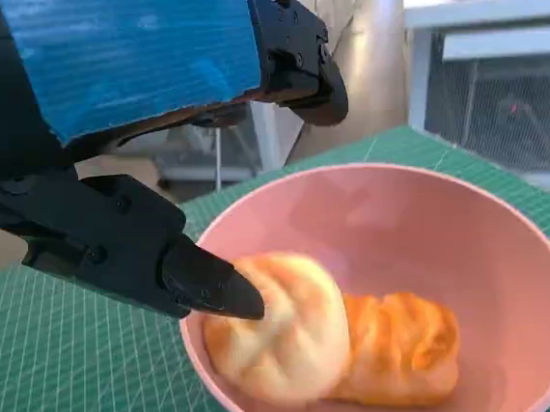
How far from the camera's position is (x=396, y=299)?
0.208m

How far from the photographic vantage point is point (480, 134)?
3.489 feet

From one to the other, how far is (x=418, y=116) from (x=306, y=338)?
39.68 inches

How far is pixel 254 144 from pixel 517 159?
0.813 metres

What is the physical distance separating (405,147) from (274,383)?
380 mm

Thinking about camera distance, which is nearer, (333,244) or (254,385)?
(254,385)

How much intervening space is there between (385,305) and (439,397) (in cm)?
4.9

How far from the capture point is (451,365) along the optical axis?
0.183 m

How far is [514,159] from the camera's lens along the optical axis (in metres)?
1.087

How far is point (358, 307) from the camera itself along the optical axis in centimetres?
20.5

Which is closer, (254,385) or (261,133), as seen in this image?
(254,385)

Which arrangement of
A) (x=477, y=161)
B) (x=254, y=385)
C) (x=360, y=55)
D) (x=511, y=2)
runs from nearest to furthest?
1. (x=254, y=385)
2. (x=477, y=161)
3. (x=511, y=2)
4. (x=360, y=55)

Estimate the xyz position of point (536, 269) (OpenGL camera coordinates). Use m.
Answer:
(0.131, -0.032, -0.190)

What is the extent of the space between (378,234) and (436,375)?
121 millimetres

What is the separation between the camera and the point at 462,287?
240mm

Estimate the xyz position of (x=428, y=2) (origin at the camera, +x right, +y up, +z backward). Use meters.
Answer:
(0.336, 0.445, -0.815)

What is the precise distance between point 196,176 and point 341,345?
4.640 feet

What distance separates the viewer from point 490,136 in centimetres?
106.0

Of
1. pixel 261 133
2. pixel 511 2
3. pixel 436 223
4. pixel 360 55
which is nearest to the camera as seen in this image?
pixel 436 223

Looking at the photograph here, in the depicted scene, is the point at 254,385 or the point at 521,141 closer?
the point at 254,385

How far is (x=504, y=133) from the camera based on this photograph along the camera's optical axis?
104.5 cm

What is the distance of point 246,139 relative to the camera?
132.0 cm

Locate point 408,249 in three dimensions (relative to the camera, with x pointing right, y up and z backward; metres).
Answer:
(0.097, -0.031, -0.275)
